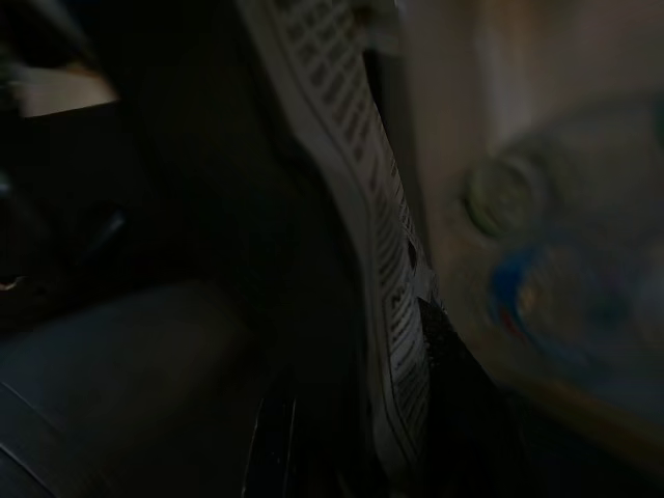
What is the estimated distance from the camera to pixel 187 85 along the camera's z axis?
0.052 meters

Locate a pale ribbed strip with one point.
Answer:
[364,229]

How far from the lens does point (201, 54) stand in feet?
0.163

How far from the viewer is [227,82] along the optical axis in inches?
2.00

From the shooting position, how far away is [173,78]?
0.169 ft

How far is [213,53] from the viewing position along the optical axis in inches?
1.94

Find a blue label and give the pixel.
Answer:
[506, 280]

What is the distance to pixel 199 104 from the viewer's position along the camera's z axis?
0.053m

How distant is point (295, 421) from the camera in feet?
0.209
